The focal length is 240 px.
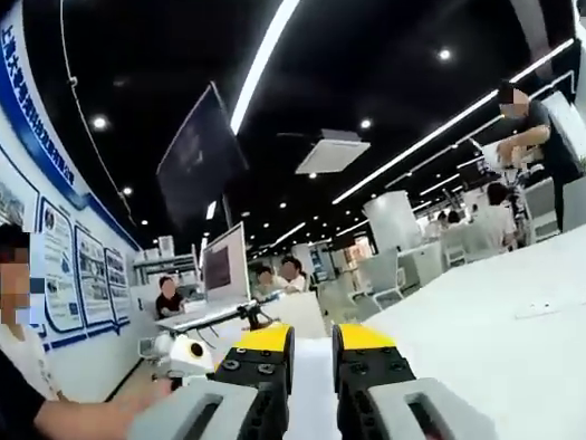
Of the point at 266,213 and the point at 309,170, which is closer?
the point at 309,170

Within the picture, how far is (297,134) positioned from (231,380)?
3240 mm

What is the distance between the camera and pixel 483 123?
3.573m

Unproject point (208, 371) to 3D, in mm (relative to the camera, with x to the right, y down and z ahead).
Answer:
(-126, 214, 270)

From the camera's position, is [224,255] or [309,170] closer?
[224,255]

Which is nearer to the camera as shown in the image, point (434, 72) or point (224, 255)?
point (224, 255)

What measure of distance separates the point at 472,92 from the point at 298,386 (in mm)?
4492

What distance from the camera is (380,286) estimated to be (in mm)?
2265

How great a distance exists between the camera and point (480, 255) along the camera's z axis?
1684 mm

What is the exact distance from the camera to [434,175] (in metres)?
5.292

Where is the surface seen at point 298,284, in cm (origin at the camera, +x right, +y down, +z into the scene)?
(5.5, 69.8, 249.8)

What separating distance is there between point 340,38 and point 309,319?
2.689 meters

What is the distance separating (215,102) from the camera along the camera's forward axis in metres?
0.643

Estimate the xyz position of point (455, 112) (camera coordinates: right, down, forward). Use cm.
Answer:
(289.7, -197.5, 317.5)

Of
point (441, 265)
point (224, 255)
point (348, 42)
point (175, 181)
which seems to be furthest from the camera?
point (441, 265)

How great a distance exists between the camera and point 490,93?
2.232 meters

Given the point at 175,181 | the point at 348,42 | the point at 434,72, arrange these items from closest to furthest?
the point at 175,181
the point at 348,42
the point at 434,72

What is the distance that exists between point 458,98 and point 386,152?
182.4 centimetres

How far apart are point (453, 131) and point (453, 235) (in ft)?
8.669

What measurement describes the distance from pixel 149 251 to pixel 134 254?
26.72 inches

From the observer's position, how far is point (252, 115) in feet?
8.771

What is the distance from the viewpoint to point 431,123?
347.6 cm

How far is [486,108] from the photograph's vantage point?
3.075m
